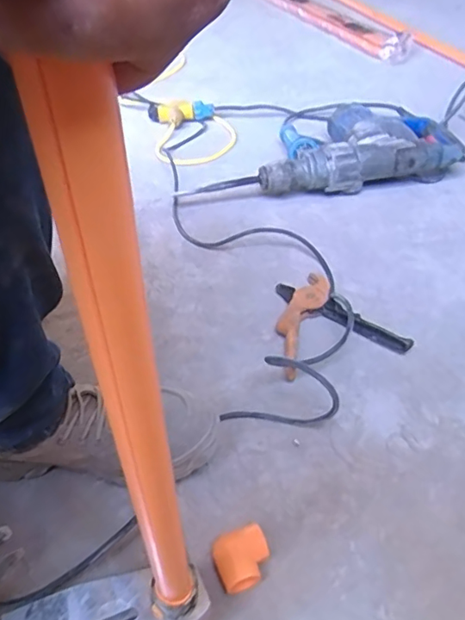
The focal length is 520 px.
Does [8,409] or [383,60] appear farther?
[383,60]

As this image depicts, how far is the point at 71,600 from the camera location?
383 millimetres

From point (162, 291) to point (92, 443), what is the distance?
33.1 cm

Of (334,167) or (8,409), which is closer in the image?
(8,409)

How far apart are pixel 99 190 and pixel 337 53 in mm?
1681

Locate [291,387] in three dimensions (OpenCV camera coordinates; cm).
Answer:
(7.2, 9.8, 64.9)

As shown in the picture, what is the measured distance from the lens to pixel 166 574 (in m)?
0.338

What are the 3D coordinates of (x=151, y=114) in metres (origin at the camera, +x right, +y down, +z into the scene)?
(-0.195, -0.460, 1.250)

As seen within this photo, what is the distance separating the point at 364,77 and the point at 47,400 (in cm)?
131.3

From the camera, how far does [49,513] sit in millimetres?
519

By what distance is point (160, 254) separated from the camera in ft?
2.820

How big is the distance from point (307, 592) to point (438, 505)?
163 millimetres

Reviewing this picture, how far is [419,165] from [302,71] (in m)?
0.788

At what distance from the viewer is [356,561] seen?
1.629ft

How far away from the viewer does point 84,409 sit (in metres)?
0.504

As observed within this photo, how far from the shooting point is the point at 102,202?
0.151 metres

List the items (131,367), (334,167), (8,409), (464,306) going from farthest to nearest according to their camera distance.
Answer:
(334,167), (464,306), (8,409), (131,367)

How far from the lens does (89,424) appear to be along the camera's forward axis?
1.633 feet

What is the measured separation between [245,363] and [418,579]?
30.5 cm

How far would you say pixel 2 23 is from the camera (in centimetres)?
10.4

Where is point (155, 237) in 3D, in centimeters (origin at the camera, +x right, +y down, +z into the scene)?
(-13.4, -12.4, 89.5)

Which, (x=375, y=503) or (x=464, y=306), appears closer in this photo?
(x=375, y=503)

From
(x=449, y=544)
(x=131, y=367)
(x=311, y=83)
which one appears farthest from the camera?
(x=311, y=83)
